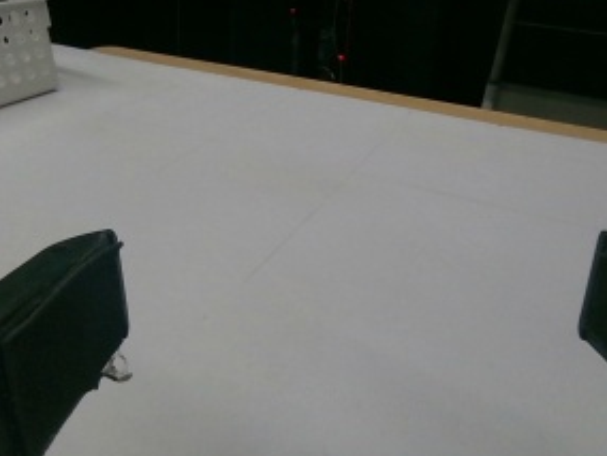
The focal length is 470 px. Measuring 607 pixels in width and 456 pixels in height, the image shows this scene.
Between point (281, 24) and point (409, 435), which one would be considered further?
point (281, 24)

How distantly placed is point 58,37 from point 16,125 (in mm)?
1183

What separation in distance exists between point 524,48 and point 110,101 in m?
1.404

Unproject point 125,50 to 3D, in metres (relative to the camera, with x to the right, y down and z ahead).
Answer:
(-0.258, -0.257, 0.678)

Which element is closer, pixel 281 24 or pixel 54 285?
pixel 54 285

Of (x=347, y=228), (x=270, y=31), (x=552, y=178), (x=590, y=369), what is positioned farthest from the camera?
(x=270, y=31)

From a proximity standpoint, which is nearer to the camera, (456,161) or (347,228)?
(347,228)

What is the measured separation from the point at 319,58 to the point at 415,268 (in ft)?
6.223

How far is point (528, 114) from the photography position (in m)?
1.508

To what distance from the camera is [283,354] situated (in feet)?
0.628

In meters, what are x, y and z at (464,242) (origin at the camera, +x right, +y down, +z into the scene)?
(0.091, 0.008, 0.259)

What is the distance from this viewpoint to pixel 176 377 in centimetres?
18.1

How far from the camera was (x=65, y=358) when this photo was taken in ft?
0.219

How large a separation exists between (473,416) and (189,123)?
32.5 cm

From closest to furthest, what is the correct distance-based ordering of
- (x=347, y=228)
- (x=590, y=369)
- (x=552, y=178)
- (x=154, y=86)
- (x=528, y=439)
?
(x=528, y=439) → (x=590, y=369) → (x=347, y=228) → (x=552, y=178) → (x=154, y=86)

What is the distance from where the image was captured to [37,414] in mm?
61

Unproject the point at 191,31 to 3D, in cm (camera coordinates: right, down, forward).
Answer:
(-34.6, -61.1, 144.9)

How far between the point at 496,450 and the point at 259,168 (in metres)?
0.232

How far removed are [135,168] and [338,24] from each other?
1.832 metres

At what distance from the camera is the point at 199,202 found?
0.952ft

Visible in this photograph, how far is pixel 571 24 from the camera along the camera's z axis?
1351mm

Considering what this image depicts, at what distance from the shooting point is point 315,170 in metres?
0.331

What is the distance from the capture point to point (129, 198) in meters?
0.294
